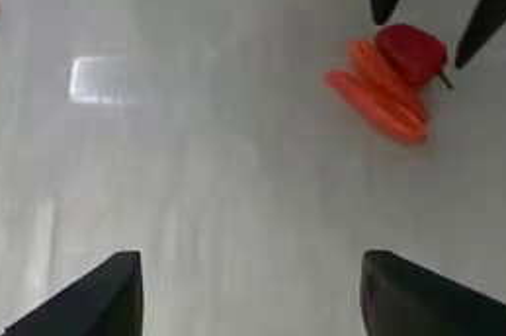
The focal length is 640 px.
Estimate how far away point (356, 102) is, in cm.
32.0
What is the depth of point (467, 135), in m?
0.324
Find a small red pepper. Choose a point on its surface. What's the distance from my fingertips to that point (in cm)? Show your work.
Where the fingertips would meet: at (253, 290), depth ≈ 11.0 cm
Small red pepper: at (413, 49), depth ≈ 32.0 cm
Ahead = object depth − fingertip depth = 32.0 − 11.0 = 21.0 cm
Right of the fingertips ≈ 10.1 cm
Down from the fingertips ≈ -8.5 cm
Total distance = √(ahead² + right² + down²) = √(21.0² + 10.1² + (-8.5)²) = 24.8 cm
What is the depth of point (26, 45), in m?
0.339
